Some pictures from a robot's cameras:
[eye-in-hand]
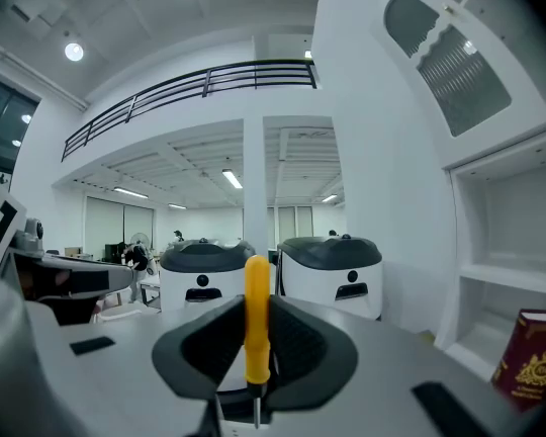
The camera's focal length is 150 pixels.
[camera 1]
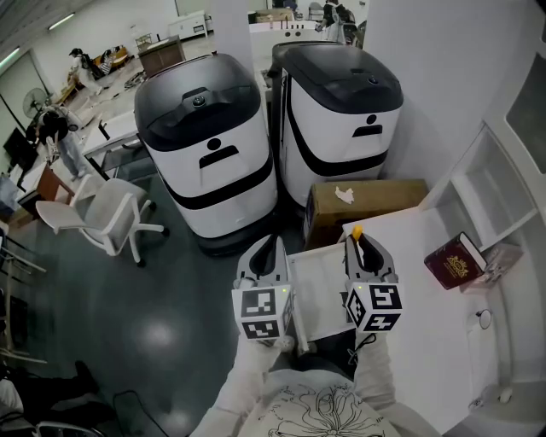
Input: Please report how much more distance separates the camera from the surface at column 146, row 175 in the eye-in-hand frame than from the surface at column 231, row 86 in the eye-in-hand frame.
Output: 1.34 m
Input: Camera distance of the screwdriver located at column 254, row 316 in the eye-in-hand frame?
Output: 0.10 m
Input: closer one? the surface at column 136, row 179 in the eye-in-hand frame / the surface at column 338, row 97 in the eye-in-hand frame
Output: the surface at column 338, row 97 in the eye-in-hand frame
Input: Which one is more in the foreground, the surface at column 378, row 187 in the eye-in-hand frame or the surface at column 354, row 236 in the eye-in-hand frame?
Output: the surface at column 378, row 187 in the eye-in-hand frame
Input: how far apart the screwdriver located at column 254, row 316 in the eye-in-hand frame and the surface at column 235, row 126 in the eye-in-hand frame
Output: 1.98 m
